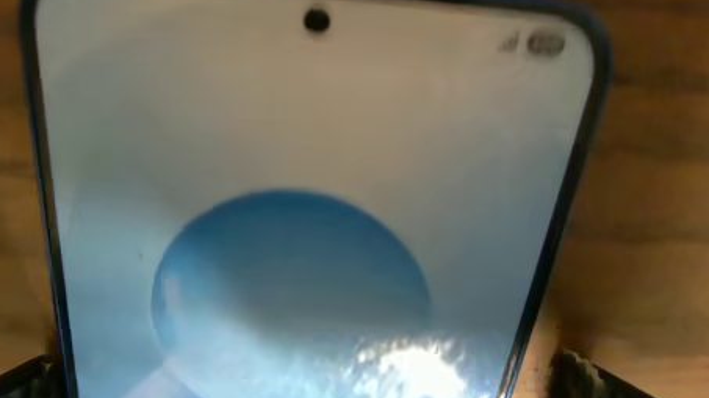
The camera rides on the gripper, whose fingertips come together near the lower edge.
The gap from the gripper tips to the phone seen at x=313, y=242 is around 1.4 inches.
